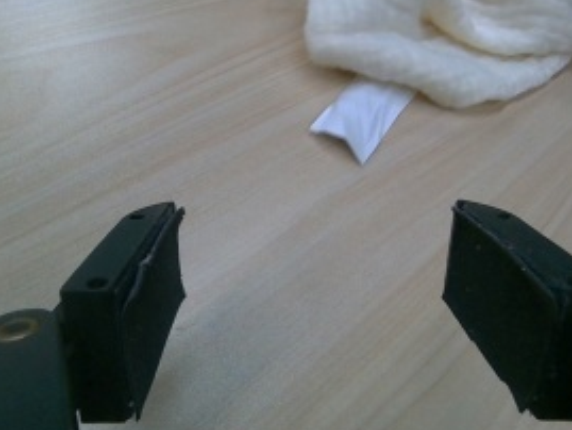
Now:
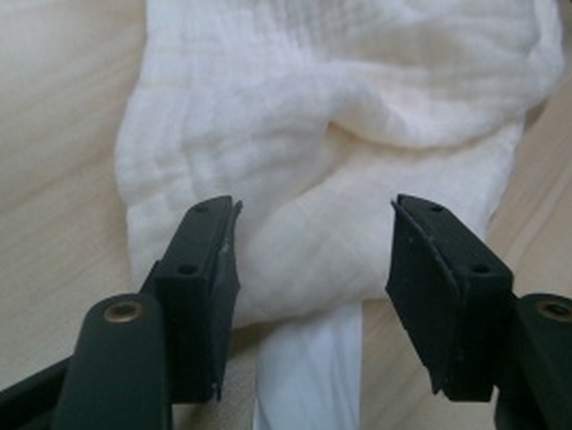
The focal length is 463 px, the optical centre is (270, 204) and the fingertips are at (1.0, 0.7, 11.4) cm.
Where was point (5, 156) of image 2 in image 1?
[63, 169]
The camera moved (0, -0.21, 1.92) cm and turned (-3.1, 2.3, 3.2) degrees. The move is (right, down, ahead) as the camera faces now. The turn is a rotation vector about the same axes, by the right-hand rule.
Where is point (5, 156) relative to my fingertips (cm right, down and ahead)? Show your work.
Match in image 1: (63, 169)
Lens distortion: small
With the camera's turn undone = (63, 169) rotated by (3.1, -2.3, -3.2) degrees = (37, 155)
Shift in x = 37 - 5 = 32 px
Pixels from centre = 37 - 270 = -233 px
Depth = (focal length * move right - pixels from centre * move ahead) / shift = (463 * 0 - (-233) * 1.92) / 32 = (0 - (-447.36)) / 32 = 447.36 / 32 = 14.0 cm
Right of the camera = (x - centre x) * depth / focal length = (5 - 270) * 14.0 / 463 = -8.0 cm
Down from the camera = (y - centre y) * depth / focal length = (156 - 204) * 14.0 / 463 = -1.5 cm
From the fingertips = (right, down, depth) - fingertips = (-8.0, -1.5, 14.0) - (1.0, 0.7, 11.4) = (-9.0, -2.2, 2.6) cm
If I closed now, would that point be between the fingertips? no
